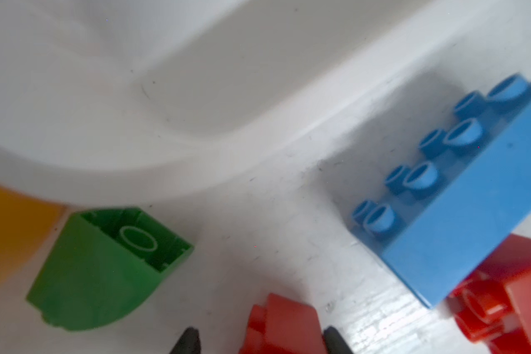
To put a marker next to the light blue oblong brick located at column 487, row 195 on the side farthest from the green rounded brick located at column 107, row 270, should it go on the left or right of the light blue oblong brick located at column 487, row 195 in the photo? right
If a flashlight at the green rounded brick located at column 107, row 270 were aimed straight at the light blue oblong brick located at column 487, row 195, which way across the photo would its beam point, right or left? right
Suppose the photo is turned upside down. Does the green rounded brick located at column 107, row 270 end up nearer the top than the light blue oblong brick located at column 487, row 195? yes
